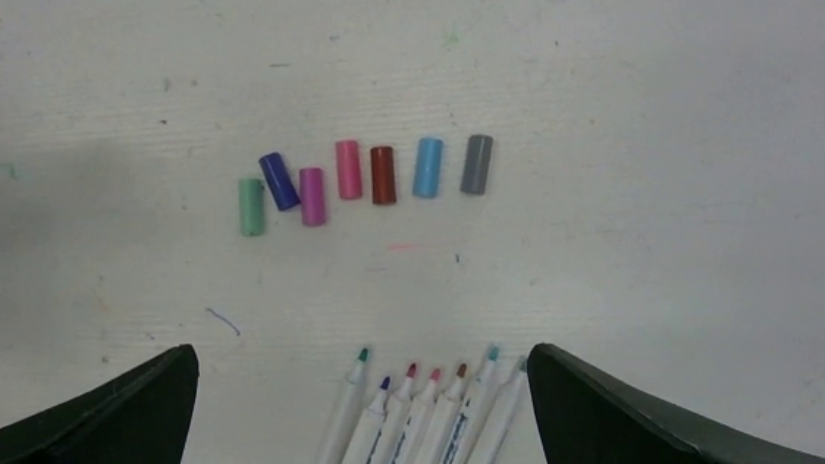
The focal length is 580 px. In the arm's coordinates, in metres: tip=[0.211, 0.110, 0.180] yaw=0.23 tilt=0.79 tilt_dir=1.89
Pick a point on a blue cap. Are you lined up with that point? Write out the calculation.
Blue cap: pixel (432, 146)
Spot straight below the gripper: (392, 269)
Gap right in the picture: about 0.021 m
Gap up in the picture: about 0.066 m
Picture right, in the arm's axes = (cos(yaw), sin(yaw)) = (cos(0.23), sin(0.23)) = (0.974, 0.228)
Picture up, in the arm's axes = (-sin(yaw), cos(yaw)) = (-0.228, 0.974)
Move = gap right * picture right + gap up * picture up = 0.021 * (0.974, 0.228) + 0.066 * (-0.228, 0.974) = (0.005, 0.069) m
Target = tip + move = (0.211, 0.110) + (0.005, 0.069) = (0.216, 0.179) m
Distance to move = sqrt(0.005^2 + 0.069^2) = 0.069 m
Lined up (within 0.02 m)? 0.069 >= 0.02, so no
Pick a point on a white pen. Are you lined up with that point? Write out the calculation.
White pen: pixel (480, 461)
Spot straight below the gripper: (392, 269)
Gap right in the picture: about 0.049 m
Gap up in the picture: about -0.105 m
Picture right, in the arm's axes = (cos(yaw), sin(yaw)) = (cos(0.23), sin(0.23)) = (0.974, 0.228)
Picture up, in the arm's axes = (-sin(yaw), cos(yaw)) = (-0.228, 0.974)
Move = gap right * picture right + gap up * picture up = 0.049 * (0.974, 0.228) + (-0.105) * (-0.228, 0.974) = (0.072, -0.091) m
Target = tip + move = (0.211, 0.110) + (0.072, -0.091) = (0.283, 0.019) m
Distance to move = sqrt(0.072^2 + (-0.091)^2) = 0.116 m
Lined up (within 0.02 m)? 0.116 >= 0.02, so no
